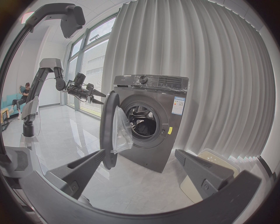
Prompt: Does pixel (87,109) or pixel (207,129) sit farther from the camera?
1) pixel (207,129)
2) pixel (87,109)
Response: 2

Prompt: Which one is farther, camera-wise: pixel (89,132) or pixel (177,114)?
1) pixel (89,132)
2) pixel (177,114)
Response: 1

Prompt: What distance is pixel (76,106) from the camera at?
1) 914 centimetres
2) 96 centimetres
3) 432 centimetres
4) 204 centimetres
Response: 4

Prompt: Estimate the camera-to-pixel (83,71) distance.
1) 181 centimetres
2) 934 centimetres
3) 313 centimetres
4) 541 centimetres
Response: 1

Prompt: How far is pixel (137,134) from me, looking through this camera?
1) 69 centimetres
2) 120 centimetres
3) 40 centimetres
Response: 1

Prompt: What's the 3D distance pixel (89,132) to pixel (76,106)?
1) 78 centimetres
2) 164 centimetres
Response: 2

